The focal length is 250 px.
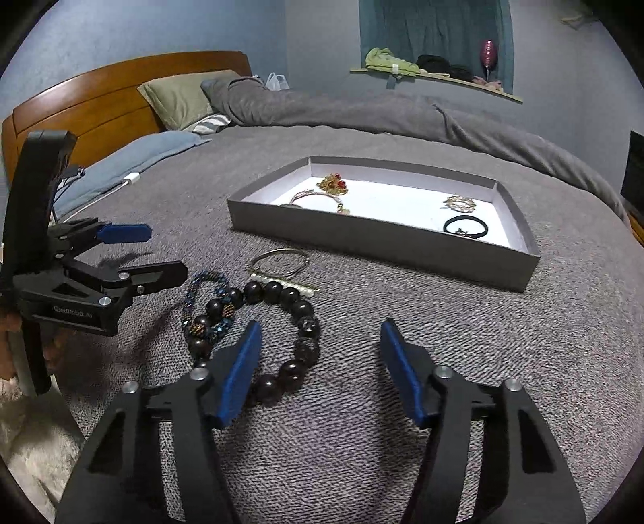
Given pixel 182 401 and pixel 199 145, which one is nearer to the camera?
pixel 182 401

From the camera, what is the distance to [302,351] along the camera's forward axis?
122 millimetres

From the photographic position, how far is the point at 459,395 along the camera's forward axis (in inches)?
2.34

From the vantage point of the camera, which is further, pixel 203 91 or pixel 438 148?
pixel 203 91

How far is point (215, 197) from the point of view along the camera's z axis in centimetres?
34.5

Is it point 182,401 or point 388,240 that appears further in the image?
point 388,240

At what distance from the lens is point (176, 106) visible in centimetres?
87.9

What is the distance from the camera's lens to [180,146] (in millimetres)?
708

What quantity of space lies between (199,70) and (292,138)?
1129 mm

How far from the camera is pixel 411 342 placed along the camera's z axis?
130mm

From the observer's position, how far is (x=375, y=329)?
0.14m

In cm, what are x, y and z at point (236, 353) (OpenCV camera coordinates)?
(-3.2, 3.5, 8.9)

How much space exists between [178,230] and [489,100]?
249.4cm

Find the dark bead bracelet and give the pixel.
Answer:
(281, 335)

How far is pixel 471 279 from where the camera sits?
167 millimetres

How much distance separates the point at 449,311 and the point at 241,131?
100.3 cm

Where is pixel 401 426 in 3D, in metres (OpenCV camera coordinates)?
(0.041, 0.080, 0.099)

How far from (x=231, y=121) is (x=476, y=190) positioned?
1.10 metres
